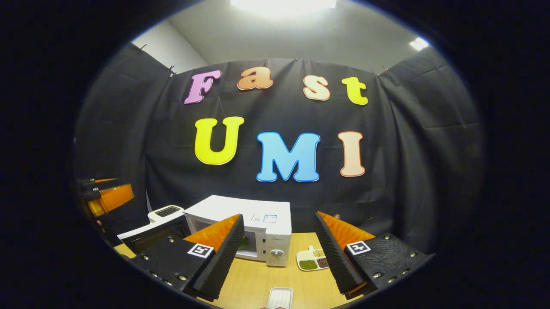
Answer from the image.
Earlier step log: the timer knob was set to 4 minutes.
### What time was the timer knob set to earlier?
4 minutes

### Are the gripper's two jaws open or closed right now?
Open

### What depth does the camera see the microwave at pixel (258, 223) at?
40.7 cm.

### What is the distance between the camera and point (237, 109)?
72.0 cm.

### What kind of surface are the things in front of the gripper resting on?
They are resting on a light wood-coloured tabletop.

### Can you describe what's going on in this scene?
A wide-angle camera looks out between two black and orange gripper fingers carrying small printed markers. Ahead is a table with a white boxy appliance and a few smaller items, including a light-coloured dish with sections. Black fabric hangs behind it all, decorated with big colourful letters.

